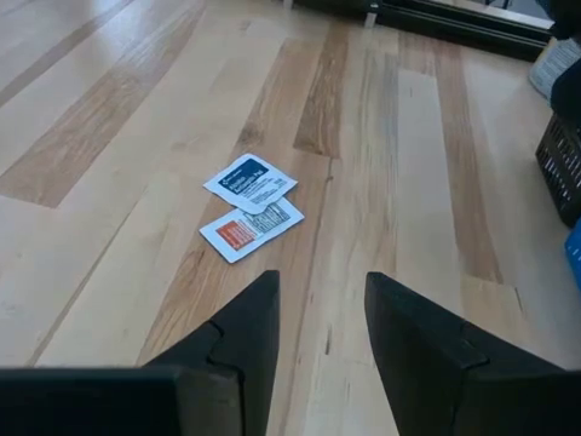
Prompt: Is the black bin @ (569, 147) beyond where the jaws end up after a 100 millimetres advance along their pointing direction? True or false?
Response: True.

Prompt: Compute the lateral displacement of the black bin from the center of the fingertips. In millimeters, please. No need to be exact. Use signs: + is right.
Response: 213

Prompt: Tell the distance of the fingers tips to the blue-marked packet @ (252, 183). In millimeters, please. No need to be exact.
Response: 184

